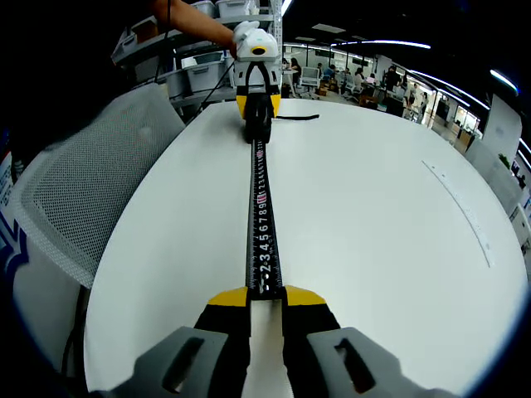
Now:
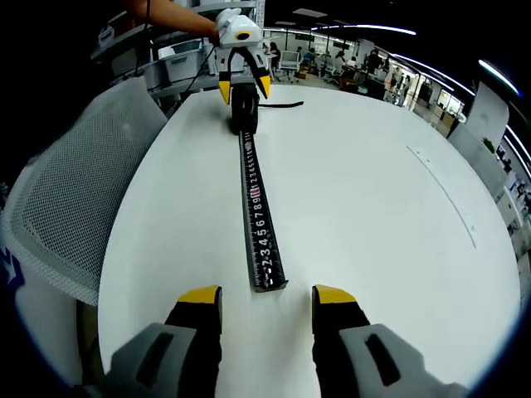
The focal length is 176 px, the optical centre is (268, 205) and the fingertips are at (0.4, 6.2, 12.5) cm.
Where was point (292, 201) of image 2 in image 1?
[298, 209]
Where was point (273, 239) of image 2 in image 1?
[274, 244]
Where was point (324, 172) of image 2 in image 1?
[334, 182]
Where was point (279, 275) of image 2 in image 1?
[276, 282]
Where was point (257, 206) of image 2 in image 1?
[262, 211]
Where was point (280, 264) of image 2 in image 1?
[278, 271]
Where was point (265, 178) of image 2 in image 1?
[274, 186]
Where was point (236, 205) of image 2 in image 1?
[241, 210]
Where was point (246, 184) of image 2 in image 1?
[253, 190]
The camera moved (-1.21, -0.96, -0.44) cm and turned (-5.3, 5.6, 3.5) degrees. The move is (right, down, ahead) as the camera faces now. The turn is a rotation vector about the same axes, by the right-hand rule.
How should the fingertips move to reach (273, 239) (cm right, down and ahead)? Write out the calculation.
Same point in image 1: (274, 244)
Lens distortion: small
Corrected for the turn = (274, 244) rotated by (5.3, -5.6, -3.5) degrees = (259, 227)
Disparity in x = 259 − 273 = -14 px
Pixels from centre = 259 − 268 = -9 px
Depth = (focal length × move right − pixels from centre × move ahead) / disparity = (176 × (-1.21) − (-9) × (-0.44)) / (-14) = (-212.96 − 3.96) / (-14) = -216.92 / (-14) = 15.5 cm
Right of the camera = (x − centre x) × depth / focal length = (273 − 268) × 15.5 / 176 = 0.4 cm
Down from the camera = (y − centre y) × depth / focal length = (239 − 205) × 15.5 / 176 = 3.0 cm
From the fingertips = (right, down, depth) − fingertips = (0.4, 3.0, 15.5) − (0.4, 6.2, 12.5) = (0.0, -3.2, 3.0) cm
Between the fingers? no
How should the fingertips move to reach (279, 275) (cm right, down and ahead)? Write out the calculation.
Same point in image 1: (276, 282)
Lens distortion: small
Corrected for the turn = (276, 282) rotated by (5.3, -5.6, -3.5) degrees = (263, 263)
Disparity in x = 263 − 279 = -16 px
Pixels from centre = 263 − 268 = -5 px
Depth = (focal length × move right − pixels from centre × move ahead) / disparity = (176 × (-1.21) − (-5) × (-0.44)) / (-16) = (-212.96 − 2.2) / (-16) = -215.16 / (-16) = 13.4 cm
Right of the camera ≈ 0.9 cm
Down from the camera ≈ 5.7 cm
From the fingertips = (right, down, depth) − fingertips = (0.9, 5.7, 13.4) − (0.4, 6.2, 12.5) = (0.5, -0.5, 0.9) cm
Between the fingers? maybe
